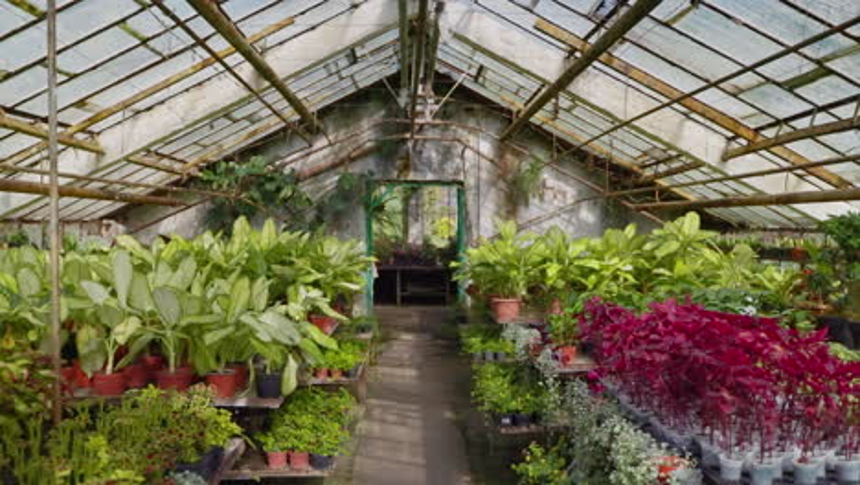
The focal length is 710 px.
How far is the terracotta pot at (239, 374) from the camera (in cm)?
354.6
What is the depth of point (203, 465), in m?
2.906
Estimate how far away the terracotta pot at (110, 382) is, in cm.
331.1
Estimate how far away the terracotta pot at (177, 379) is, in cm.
330.7
